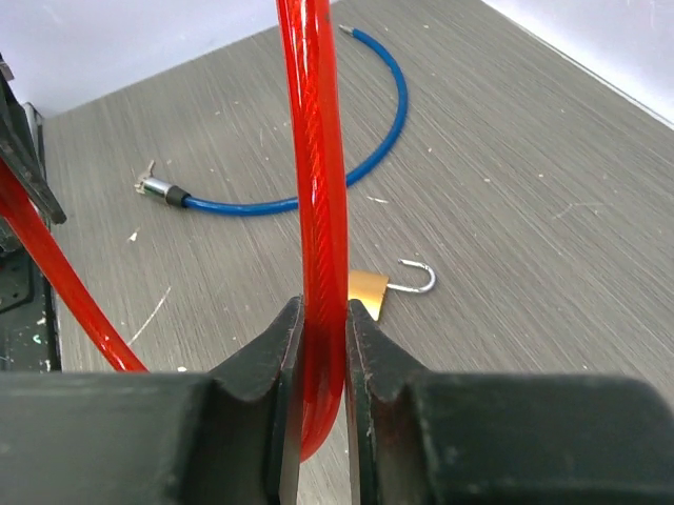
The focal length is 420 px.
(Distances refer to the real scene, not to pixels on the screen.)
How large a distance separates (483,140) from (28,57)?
691mm

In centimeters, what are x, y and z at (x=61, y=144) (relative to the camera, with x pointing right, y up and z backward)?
(-40.4, 16.9, -61.3)

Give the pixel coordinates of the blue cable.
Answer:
[367, 166]

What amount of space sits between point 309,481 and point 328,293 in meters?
0.274

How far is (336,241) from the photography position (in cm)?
10.9

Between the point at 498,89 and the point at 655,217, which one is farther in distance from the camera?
the point at 498,89

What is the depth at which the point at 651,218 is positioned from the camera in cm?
40.4

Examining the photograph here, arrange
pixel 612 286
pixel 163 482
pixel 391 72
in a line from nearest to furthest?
pixel 163 482 < pixel 612 286 < pixel 391 72

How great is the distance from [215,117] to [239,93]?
0.057 m

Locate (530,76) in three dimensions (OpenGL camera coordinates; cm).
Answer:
(26.0, 23.7, -53.7)

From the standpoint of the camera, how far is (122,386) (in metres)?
0.034

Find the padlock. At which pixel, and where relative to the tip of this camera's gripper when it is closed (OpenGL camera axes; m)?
(369, 289), offset (0.038, -0.013, -0.241)

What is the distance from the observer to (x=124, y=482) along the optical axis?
29 mm

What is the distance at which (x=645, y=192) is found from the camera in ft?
1.381

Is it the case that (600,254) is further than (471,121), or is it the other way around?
(471,121)

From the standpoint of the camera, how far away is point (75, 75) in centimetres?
68.1

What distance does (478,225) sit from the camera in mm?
429

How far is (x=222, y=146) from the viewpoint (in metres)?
0.554

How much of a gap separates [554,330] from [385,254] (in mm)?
169
